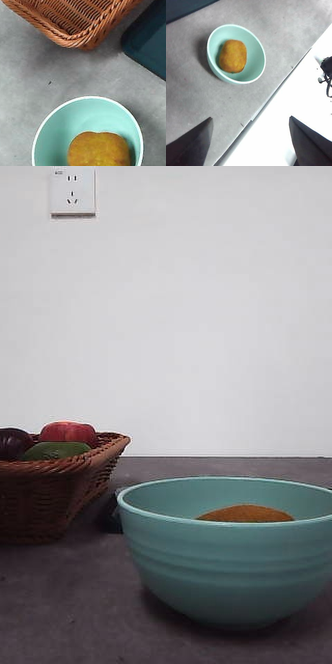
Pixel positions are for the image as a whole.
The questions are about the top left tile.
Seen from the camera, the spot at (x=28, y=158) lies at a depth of 39 cm.
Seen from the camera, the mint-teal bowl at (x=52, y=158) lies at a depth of 36 cm.
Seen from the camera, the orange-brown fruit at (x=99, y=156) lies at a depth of 32 cm.
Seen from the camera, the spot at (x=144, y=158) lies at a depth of 36 cm.
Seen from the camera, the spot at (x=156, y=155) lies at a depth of 35 cm.
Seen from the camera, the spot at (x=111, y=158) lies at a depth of 32 cm.
